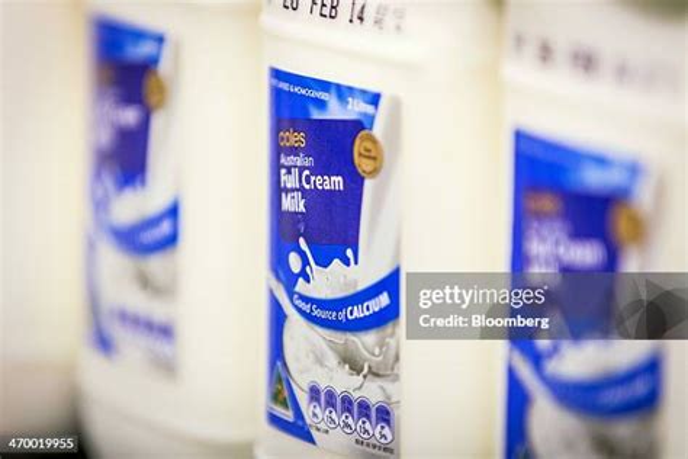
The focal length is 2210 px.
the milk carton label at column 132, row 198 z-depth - 973 millimetres
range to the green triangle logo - 905 millimetres
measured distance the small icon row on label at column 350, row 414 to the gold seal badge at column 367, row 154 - 105 millimetres
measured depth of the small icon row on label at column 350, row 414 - 872 millimetres
